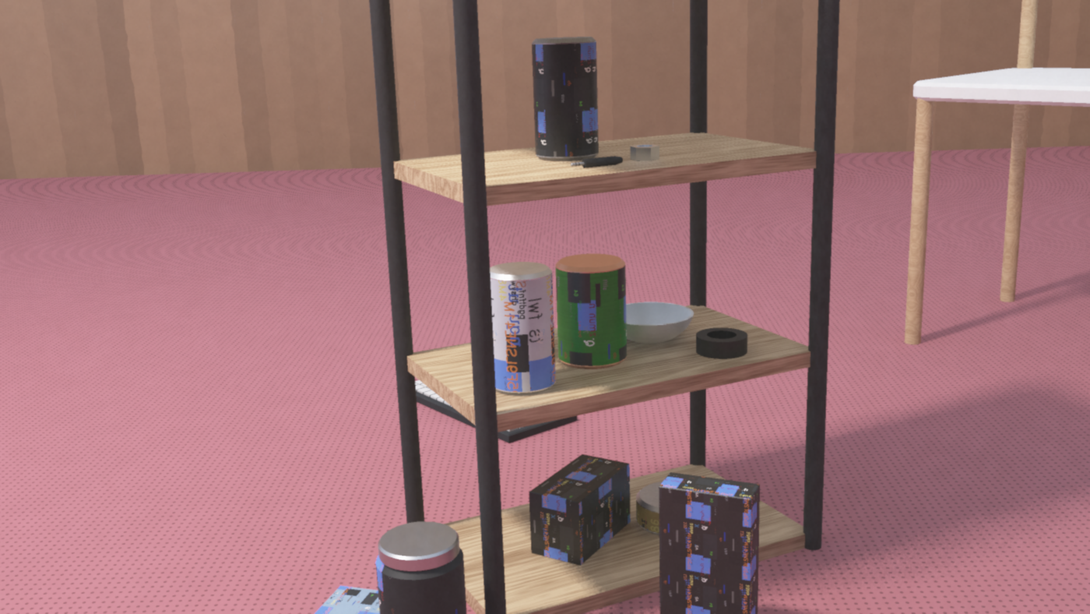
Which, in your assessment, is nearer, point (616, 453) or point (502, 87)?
point (616, 453)

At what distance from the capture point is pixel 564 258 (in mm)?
1188

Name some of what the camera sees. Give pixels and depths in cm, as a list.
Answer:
- bowl (656, 316): 130.7 cm

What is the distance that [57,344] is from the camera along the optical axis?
2175 mm

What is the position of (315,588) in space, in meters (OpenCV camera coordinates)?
(-0.250, 0.307, 1.214)

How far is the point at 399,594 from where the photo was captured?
99.9 cm

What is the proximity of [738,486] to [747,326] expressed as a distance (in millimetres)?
307

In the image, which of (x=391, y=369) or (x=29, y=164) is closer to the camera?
(x=391, y=369)

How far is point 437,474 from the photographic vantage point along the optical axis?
59.19 inches

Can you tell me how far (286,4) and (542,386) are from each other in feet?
11.94

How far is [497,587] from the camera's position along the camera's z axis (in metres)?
1.08

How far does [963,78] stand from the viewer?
1.94 m

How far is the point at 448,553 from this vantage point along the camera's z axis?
1005mm

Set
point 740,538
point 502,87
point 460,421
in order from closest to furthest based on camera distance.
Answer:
point 740,538
point 460,421
point 502,87

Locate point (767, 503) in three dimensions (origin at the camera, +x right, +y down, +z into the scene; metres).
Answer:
(0.276, 0.244, 1.381)

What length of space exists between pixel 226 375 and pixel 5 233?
1809 mm

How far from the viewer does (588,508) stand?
1.21 metres

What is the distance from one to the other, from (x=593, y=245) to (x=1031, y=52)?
1.17 m
